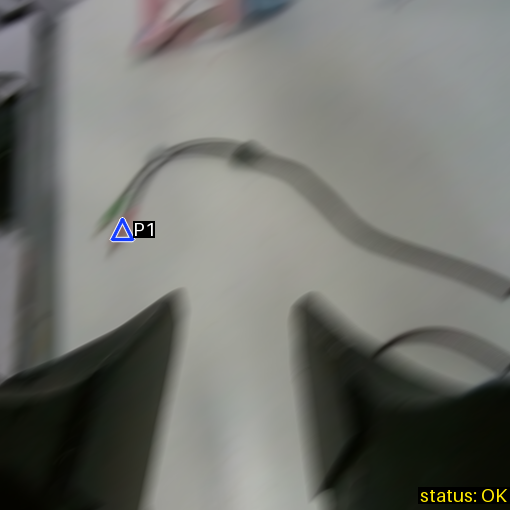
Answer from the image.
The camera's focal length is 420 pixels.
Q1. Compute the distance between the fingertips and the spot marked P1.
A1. 28.5 centimetres

